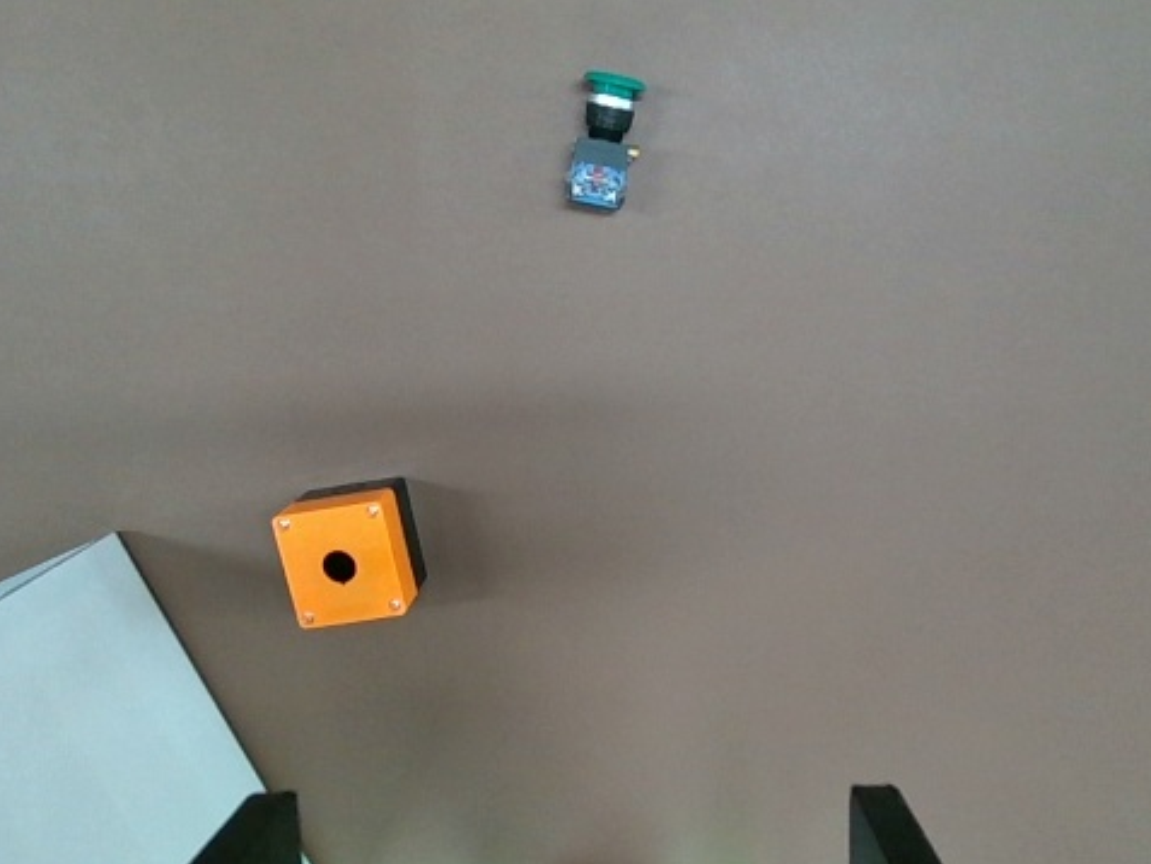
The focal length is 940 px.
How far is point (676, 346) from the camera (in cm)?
62.3
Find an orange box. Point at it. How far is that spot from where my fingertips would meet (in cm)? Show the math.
Where the fingertips would meet: at (576, 804), depth ≈ 16.4 cm
Orange box: at (351, 556), depth ≈ 59.5 cm
Forward = object depth - fingertip depth = 59.5 - 16.4 = 43.1 cm
Right of the fingertips ≈ -17.2 cm
Down from the fingertips ≈ -0.1 cm
Total distance = √(forward² + right² + down²) = √(43.1² + (-17.2)² + (-0.1)²) = 46.4 cm
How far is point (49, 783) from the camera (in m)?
0.509
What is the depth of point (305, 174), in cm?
59.7
